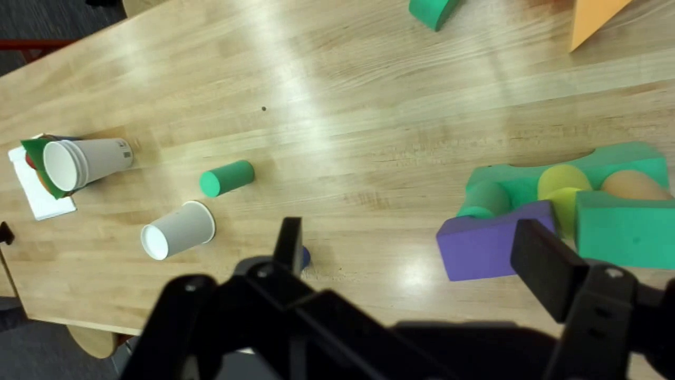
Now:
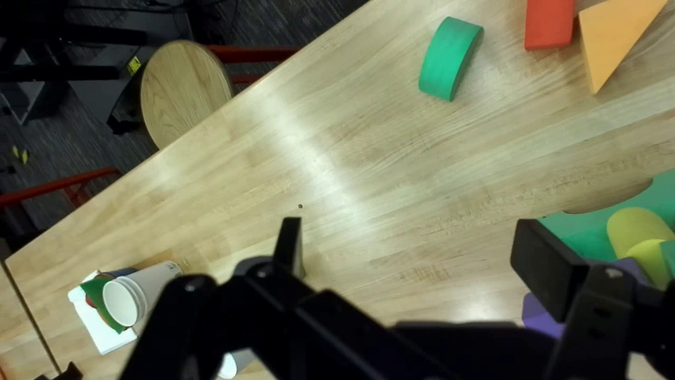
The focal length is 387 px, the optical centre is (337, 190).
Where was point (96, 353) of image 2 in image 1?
[32, 217]
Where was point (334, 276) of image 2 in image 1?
[282, 185]
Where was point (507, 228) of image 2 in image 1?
[454, 171]
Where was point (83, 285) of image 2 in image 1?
[24, 142]
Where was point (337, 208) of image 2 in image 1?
[299, 118]
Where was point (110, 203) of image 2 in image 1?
[66, 64]
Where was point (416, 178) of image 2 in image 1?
[383, 103]
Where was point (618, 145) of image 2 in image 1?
[576, 112]
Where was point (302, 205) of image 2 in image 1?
[266, 107]
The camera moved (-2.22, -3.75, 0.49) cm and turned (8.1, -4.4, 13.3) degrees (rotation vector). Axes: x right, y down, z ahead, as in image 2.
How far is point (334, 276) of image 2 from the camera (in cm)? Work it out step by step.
Same point in image 1: (282, 185)
Lens distortion: small
With the camera's turn undone = (282, 185) rotated by (-8.1, 4.4, -13.3) degrees = (318, 249)
Shift in y = 249 - 276 = -27 px
Pixels from centre = 249 - 190 = 59 px
Depth = (focal length · move down - pixels from centre · move ahead) / shift = (387 · (-3.75) - 59 · 0.49) / (-27) = (-1451.25 - 28.91) / (-27) = -1480.16 / (-27) = 54.8 cm
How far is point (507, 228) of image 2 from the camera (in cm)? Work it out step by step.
Same point in image 1: (454, 171)
Lens distortion: small
With the camera's turn undone = (454, 171) rotated by (-8.1, 4.4, -13.3) degrees = (485, 195)
Shift in y = 195 - 228 = -33 px
Pixels from centre = 195 - 190 = 5 px
Depth = (focal length · move down - pixels from centre · move ahead) / shift = (387 · (-3.75) - 5 · 0.49) / (-33) = (-1451.25 - 2.45) / (-33) = -1453.7 / (-33) = 44.1 cm
